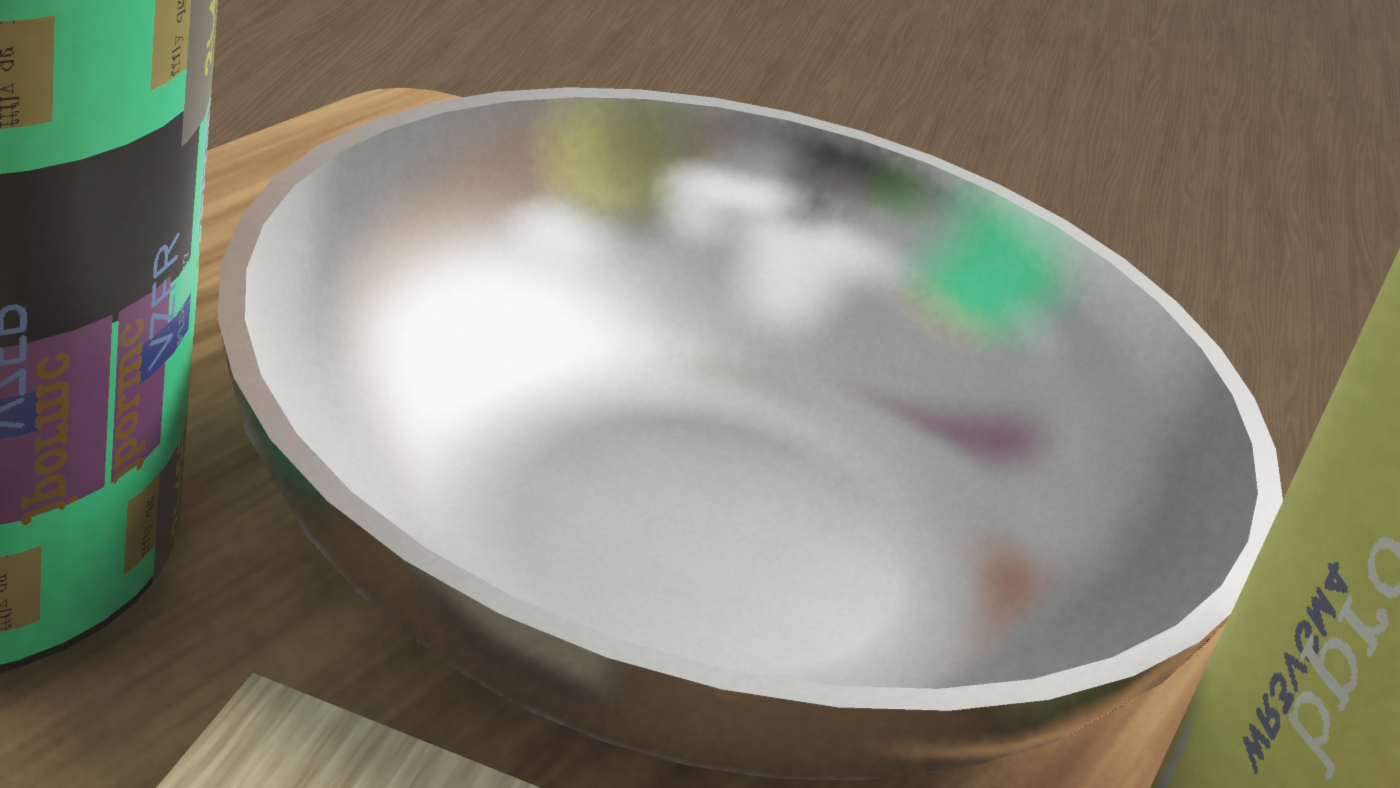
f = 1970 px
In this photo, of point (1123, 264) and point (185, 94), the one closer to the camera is point (185, 94).
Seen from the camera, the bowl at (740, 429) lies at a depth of twenty-eight centimetres.
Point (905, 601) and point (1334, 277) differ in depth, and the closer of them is point (905, 601).
